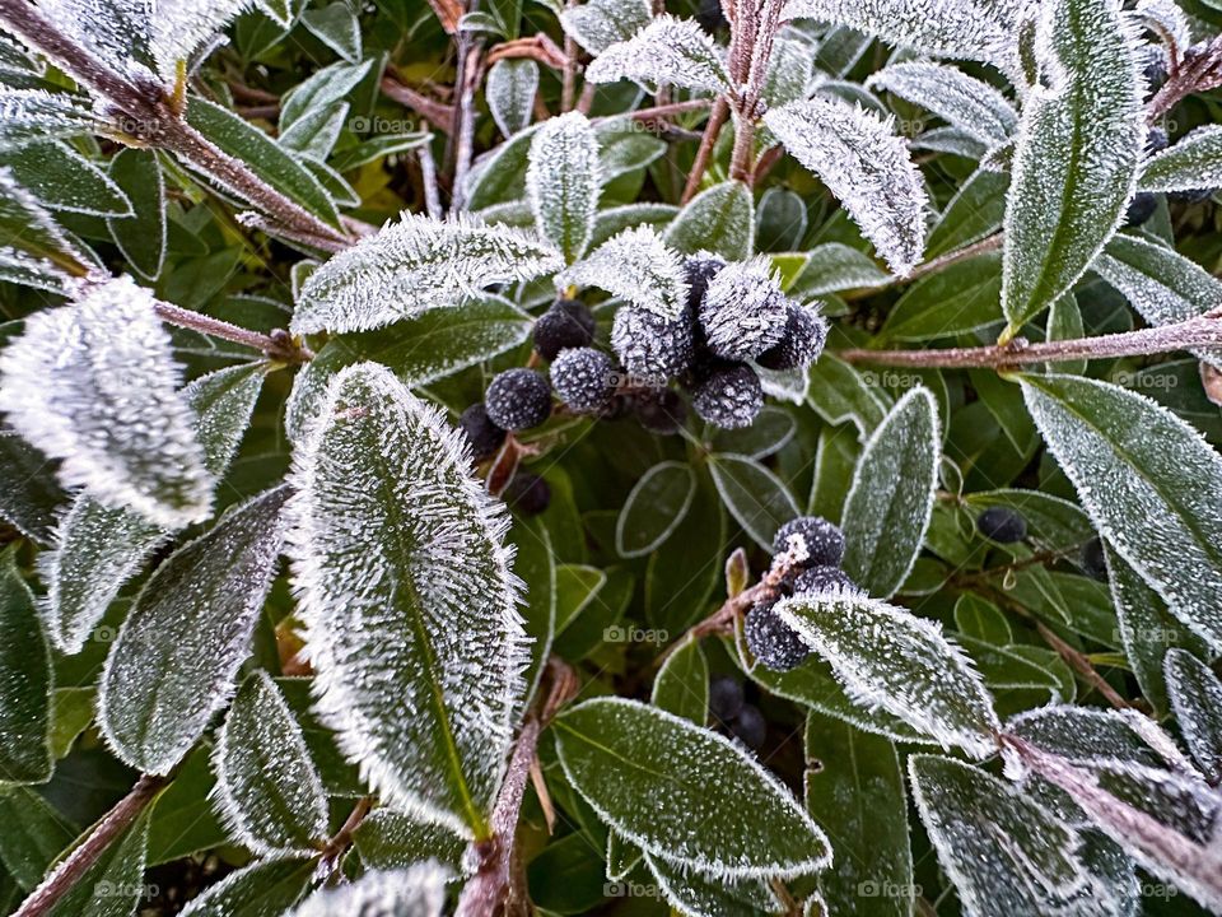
how long the berry cluster at (800,582) is, in m? Tell me briefly.
The maximum extent of the berry cluster at (800,582) is roughly 0.018 m.

Grasp planning: width of the frozen berry at (744,311), in m? Tell me briefly.
For the frozen berry at (744,311), the width is 0.009 m.

From this vantage point, how far off is the frozen berry at (744,311), in m? Tell me briefly.
From where the picture was taken, the frozen berry at (744,311) is about 0.109 m away.

Determine the distance from the black berry at (814,539) to the berry cluster at (800,582). In m, please. Tell me briefly.
From the black berry at (814,539) to the berry cluster at (800,582) it is 0.008 m.

